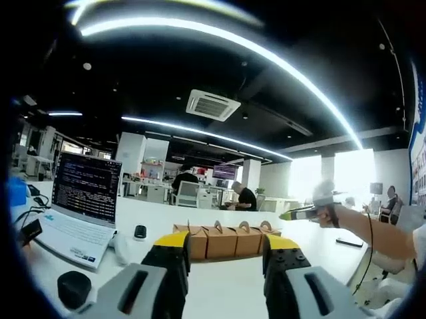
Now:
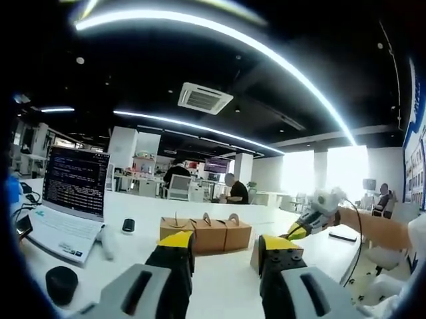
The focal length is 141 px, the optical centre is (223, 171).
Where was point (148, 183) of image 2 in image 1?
[156, 189]
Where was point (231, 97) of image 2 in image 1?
[239, 104]
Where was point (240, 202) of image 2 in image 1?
[249, 209]
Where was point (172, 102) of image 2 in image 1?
[180, 108]
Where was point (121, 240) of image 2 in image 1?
[133, 246]
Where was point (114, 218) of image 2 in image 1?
[126, 224]
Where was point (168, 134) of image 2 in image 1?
[176, 140]
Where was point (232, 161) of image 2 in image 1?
[240, 167]
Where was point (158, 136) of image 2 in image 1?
[167, 142]
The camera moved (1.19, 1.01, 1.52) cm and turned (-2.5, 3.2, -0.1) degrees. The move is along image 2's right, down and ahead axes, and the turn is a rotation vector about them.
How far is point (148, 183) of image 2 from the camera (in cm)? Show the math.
Match in image 1: (156, 189)
Lens distortion: too large to triangulate
Depth by eye ≈ 284.1 cm
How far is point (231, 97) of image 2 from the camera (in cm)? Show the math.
Match in image 1: (239, 104)
Lens distortion: too large to triangulate
Depth by eye ≈ 230.3 cm
